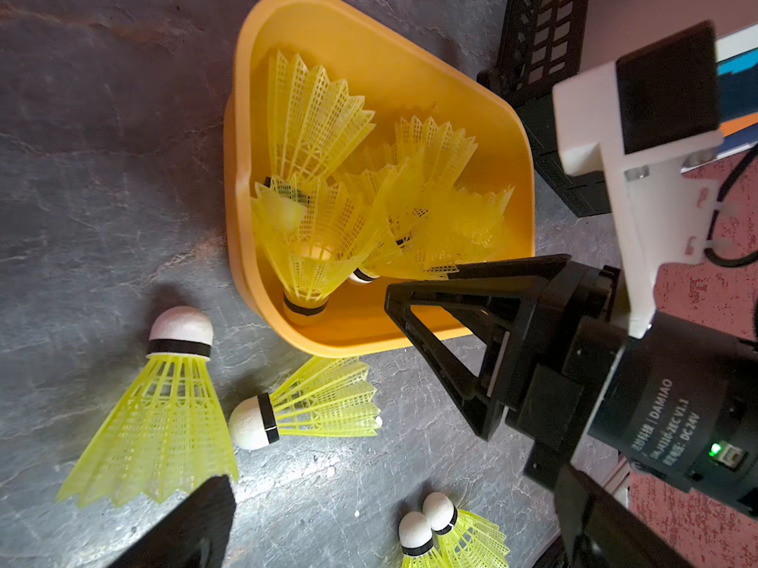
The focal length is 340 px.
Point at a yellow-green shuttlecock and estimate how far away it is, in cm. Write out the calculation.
Position in the image: (475, 550)
Edge pixels: (443, 554), (495, 524)
Size in pixels = √((495 - 443)² + (554 - 524)²) = 60 px
True size ≈ 5.5 cm
Depth = focal length · true size / size in pixels = 340 · 5.5 / 60 = 31.2 cm
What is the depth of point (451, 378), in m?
0.156
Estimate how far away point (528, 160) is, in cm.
28.8
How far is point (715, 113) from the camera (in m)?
0.104
